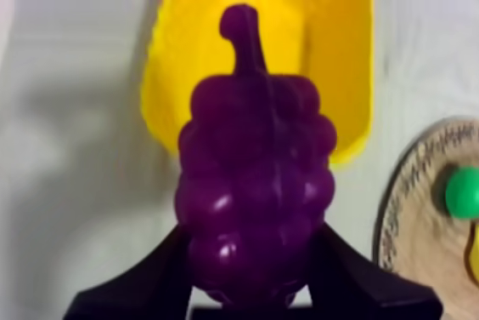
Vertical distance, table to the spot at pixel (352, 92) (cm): 8.9
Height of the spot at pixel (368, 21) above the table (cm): 11.1
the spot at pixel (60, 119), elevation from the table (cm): 0.0
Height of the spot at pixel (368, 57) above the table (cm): 11.0
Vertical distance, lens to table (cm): 36.6
